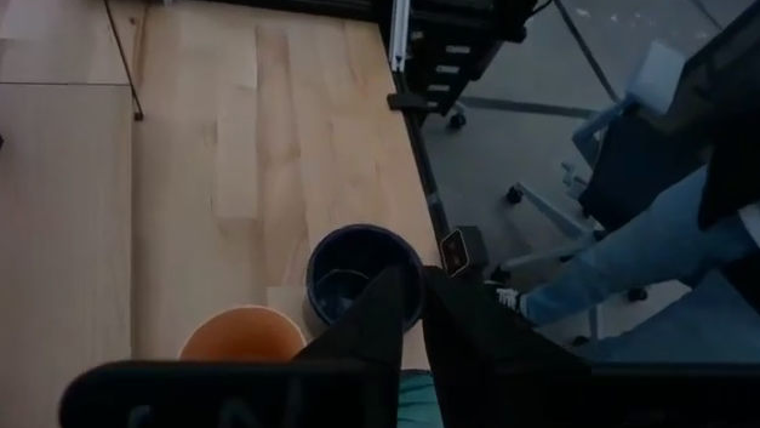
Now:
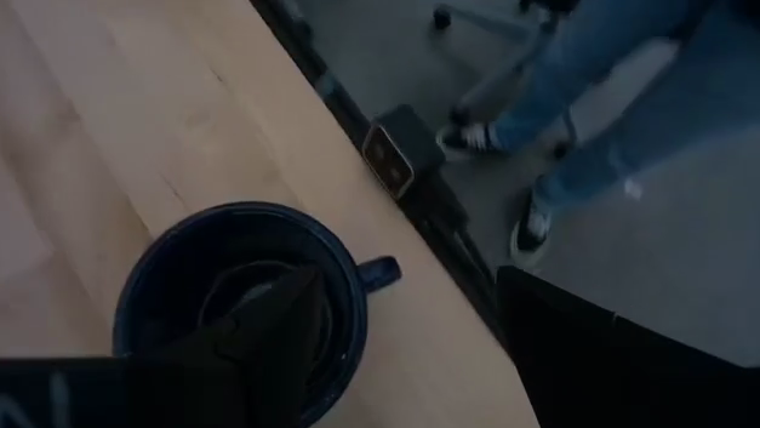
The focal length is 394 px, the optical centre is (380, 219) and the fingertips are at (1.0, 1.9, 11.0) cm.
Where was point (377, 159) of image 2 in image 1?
[449, 249]
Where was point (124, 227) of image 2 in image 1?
[295, 226]
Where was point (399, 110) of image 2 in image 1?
[473, 231]
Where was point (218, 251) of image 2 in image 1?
[351, 254]
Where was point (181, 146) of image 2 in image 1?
[343, 194]
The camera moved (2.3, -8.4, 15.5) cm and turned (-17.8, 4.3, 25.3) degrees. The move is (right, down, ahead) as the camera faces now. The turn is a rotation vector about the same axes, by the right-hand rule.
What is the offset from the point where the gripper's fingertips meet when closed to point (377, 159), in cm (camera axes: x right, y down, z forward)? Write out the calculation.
Match in image 1: (449, 249)
Lens distortion: small
With the camera's turn undone = (449, 249) rotated by (17.8, -4.3, -25.3) degrees = (401, 102)
Disparity in y = 102 - 159 = -57 px
Pixels from centre = 102 - 219 = -117 px
Depth = (focal length * move down - pixels from centre * move ahead) / disparity = (394 * (-8.4) - (-117) * 15.5) / (-57) = (-3309.6 - (-1813.5)) / (-57) = -1496.1 / (-57) = 26.2 cm
Right of the camera = (x - centre x) * depth / focal length = (377 - 380) * 26.2 / 394 = -0.2 cm
Down from the camera = (y - centre y) * depth / focal length = (159 - 219) * 26.2 / 394 = -4.0 cm
From the fingertips = (right, down, depth) - fingertips = (-0.2, -4.0, 26.2) - (1.0, 1.9, 11.0) = (-1.2, -5.9, 15.2) cm
Would closing now pinch that exact spot? no
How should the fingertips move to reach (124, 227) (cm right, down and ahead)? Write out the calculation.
Match in image 1: (295, 226)
Lens distortion: small
With the camera's turn undone = (295, 226) rotated by (17.8, -4.3, -25.3) degrees = (246, 148)
Disparity in x = 246 - 124 = 122 px
Pixels from centre = 246 - 380 = -134 px
Depth = (focal length * move right - pixels from centre * move ahead) / disparity = (394 * 2.3 - (-134) * 15.5) / 122 = (906.2 - (-2077)) / 122 = 2983.2 / 122 = 24.5 cm
Right of the camera ~ -16.1 cm
Down from the camera ~ 0.5 cm
From the fingertips = (right, down, depth) - fingertips = (-16.1, 0.5, 24.5) - (1.0, 1.9, 11.0) = (-17.1, -1.4, 13.5) cm
Would closing now pinch that exact spot? no
